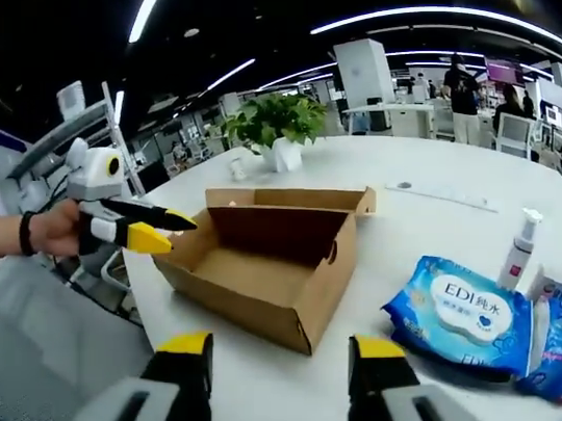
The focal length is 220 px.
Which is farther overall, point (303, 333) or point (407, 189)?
point (407, 189)

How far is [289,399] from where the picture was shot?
15.5 centimetres

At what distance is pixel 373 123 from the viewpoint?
146.07 inches

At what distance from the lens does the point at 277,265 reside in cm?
34.5

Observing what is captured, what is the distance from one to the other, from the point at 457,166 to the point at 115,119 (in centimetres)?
275.9

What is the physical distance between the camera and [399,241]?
31.9 cm

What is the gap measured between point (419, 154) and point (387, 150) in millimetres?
144

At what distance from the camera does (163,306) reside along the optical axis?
1.065ft

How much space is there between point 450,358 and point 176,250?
0.423 metres

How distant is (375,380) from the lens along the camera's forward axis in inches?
2.23

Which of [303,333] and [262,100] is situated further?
[262,100]

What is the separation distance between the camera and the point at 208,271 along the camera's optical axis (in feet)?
1.238

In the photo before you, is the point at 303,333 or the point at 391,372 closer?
the point at 391,372

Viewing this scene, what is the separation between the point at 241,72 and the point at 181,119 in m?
2.212

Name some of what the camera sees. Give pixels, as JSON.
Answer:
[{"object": "wipes pack", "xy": [463, 311]}, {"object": "spray bottle", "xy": [520, 248]}, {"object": "grey chair", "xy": [31, 342]}]

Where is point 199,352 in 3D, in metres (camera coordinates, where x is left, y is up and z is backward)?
(0.037, -0.063, -0.079)

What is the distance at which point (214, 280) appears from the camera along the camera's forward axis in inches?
13.75

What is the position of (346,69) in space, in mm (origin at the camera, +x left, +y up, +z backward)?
(-1649, 3705, -4636)
